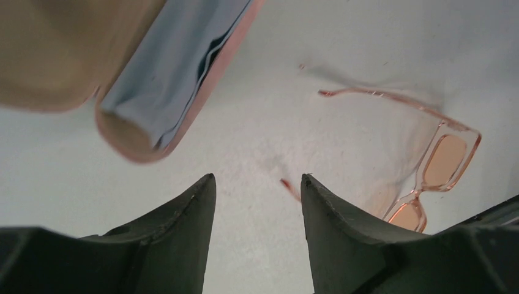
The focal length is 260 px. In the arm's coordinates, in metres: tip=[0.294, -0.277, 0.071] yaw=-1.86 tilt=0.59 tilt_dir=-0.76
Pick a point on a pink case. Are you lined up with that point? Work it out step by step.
Pink case: at (131, 138)
Where the gripper would land: (236, 144)
Error right in the image ≈ -0.068 m
Error up in the image ≈ 0.019 m
Image right, in the arm's axes = (cos(yaw), sin(yaw)) = (cos(-1.86), sin(-1.86)) = (-0.285, -0.958)
Image up, in the arm's axes = (-sin(yaw), cos(yaw)) = (0.958, -0.285)
Move = error right × image right + error up × image up = -0.068 × (-0.285, -0.958) + 0.019 × (0.958, -0.285) = (0.038, 0.060) m
Target = tip + move = (0.294, -0.277) + (0.038, 0.060) = (0.332, -0.217) m
Length of the move = √(0.038² + 0.060²) = 0.071 m
Lined up (within 0.02 m)? 0.071 ≥ 0.02, so no
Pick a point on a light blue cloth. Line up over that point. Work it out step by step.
Light blue cloth: at (165, 67)
Where the gripper would land: (236, 144)
Error right in the image ≈ -0.045 m
Error up in the image ≈ 0.059 m
Image right, in the arm's axes = (cos(yaw), sin(yaw)) = (cos(-1.86), sin(-1.86)) = (-0.285, -0.958)
Image up, in the arm's axes = (-sin(yaw), cos(yaw)) = (0.958, -0.285)
Move = error right × image right + error up × image up = -0.045 × (-0.285, -0.958) + 0.059 × (0.958, -0.285) = (0.069, 0.026) m
Target = tip + move = (0.294, -0.277) + (0.069, 0.026) = (0.363, -0.251) m
Length of the move = √(0.069² + 0.026²) = 0.074 m
Lined up before the move (within 0.02 m)? 0.074 ≥ 0.02, so no
